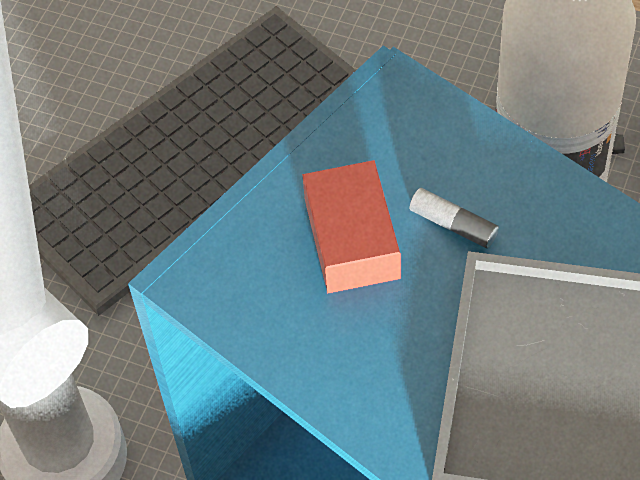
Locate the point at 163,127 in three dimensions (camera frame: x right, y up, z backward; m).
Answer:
(-0.128, 0.092, -1.269)

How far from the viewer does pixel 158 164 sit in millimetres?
1250

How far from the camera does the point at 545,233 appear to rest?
0.868m

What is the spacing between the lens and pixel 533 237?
0.867 meters

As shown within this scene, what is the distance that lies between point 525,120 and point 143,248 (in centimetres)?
32.3

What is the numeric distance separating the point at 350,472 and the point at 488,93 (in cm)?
36.4

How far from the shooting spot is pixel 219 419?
1.047 m

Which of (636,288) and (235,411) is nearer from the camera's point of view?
(636,288)

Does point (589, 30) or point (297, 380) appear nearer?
point (297, 380)

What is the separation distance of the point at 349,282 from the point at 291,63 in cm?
48.4

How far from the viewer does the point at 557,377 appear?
2.677 ft

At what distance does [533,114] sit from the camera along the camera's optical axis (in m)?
1.062

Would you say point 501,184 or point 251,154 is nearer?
point 501,184

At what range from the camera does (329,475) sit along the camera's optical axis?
3.621 ft

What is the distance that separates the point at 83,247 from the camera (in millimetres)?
1214

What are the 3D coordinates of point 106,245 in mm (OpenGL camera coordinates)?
(-167, -4, -1210)

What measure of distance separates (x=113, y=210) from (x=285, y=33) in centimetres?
22.0

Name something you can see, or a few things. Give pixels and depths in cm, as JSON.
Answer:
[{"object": "box", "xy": [351, 226], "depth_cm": 84.4}]
